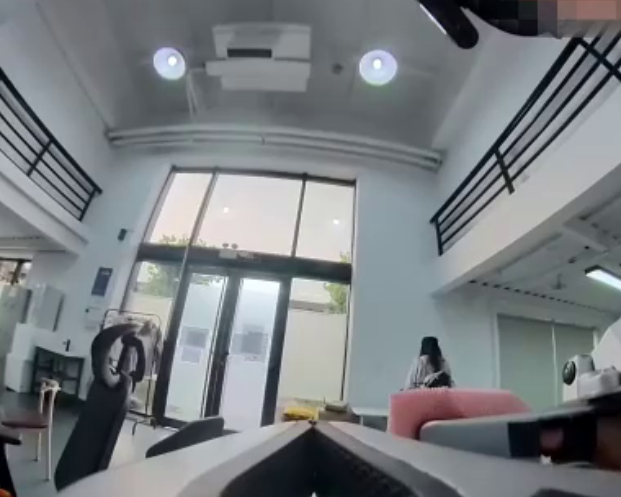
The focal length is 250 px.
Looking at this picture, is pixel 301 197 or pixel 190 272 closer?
pixel 190 272

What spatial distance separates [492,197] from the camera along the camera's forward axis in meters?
2.692

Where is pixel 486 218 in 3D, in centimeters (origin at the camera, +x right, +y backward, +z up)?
(203.1, -260.2, 43.0)

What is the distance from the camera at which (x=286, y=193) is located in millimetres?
4598

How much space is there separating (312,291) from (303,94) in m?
3.734

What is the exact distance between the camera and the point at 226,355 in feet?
10.363

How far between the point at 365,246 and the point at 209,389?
10.261 ft

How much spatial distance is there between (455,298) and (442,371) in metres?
2.029

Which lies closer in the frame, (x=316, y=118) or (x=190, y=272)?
(x=190, y=272)

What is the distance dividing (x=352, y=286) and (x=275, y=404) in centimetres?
200.0

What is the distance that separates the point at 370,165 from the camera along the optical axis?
461.8 centimetres

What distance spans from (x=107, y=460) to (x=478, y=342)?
427.3 centimetres

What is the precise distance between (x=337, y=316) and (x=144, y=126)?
208.61 inches

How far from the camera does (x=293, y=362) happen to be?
3201mm

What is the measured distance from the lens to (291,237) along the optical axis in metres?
4.131

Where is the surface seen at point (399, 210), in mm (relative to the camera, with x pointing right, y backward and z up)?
(1516, -4204, 691)

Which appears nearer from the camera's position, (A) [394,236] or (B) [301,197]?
(A) [394,236]

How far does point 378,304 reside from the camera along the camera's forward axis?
3396mm

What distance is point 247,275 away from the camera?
148.12 inches

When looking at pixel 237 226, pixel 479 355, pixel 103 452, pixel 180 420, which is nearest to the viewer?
pixel 103 452

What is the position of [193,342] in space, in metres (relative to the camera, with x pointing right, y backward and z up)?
(-1.708, -3.208, -1.306)

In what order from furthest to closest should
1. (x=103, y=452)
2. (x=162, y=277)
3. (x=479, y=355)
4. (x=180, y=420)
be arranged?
(x=162, y=277), (x=479, y=355), (x=180, y=420), (x=103, y=452)

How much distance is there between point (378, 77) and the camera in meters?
3.353
